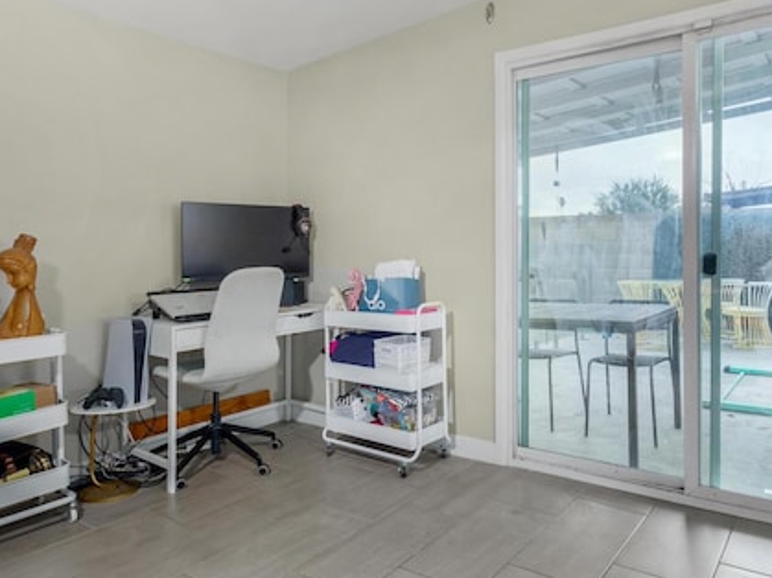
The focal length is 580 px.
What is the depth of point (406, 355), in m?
2.844
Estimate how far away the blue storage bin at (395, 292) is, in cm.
297.9
